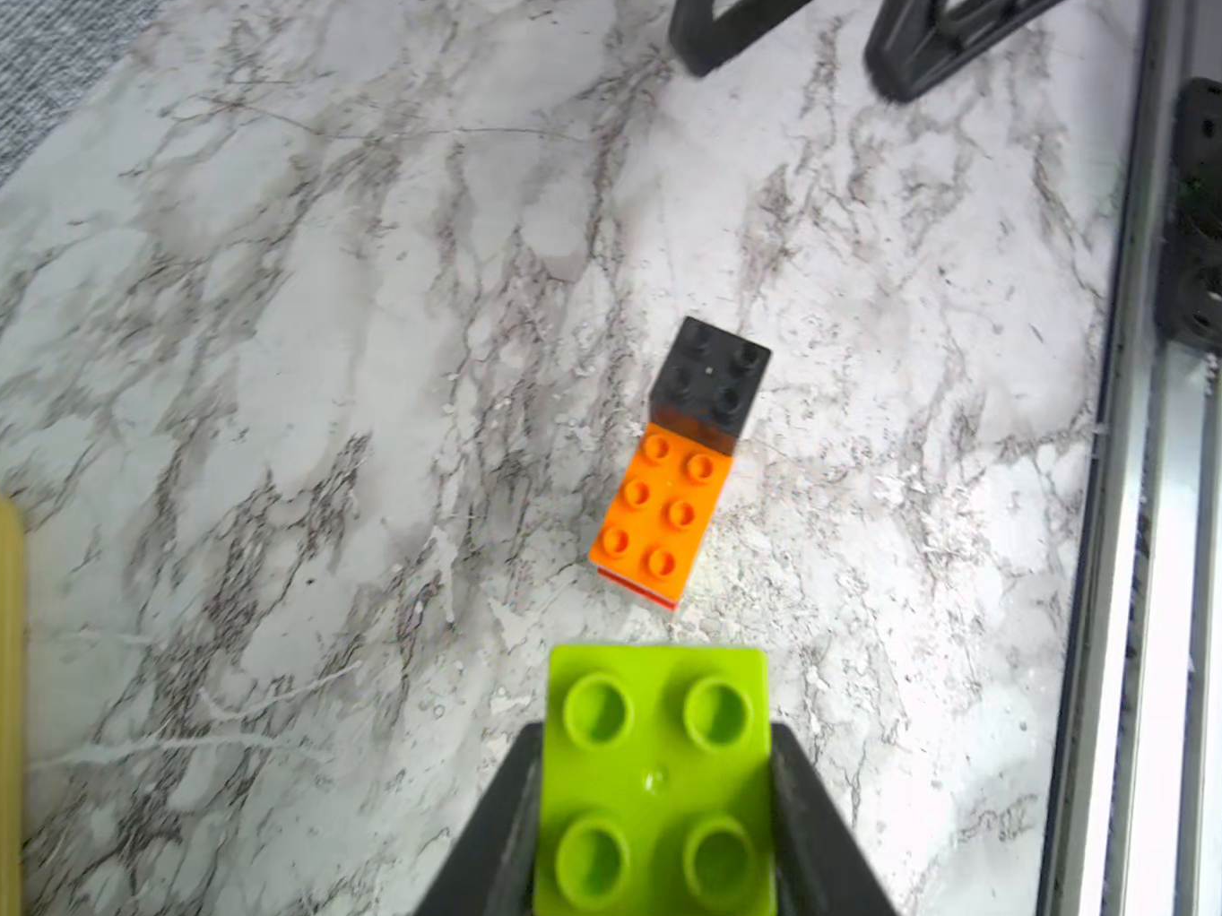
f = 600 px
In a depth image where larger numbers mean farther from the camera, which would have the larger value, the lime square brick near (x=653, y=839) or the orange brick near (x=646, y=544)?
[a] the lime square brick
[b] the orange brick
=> b
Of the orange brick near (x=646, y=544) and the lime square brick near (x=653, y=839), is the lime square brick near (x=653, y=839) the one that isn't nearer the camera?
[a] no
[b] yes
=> a
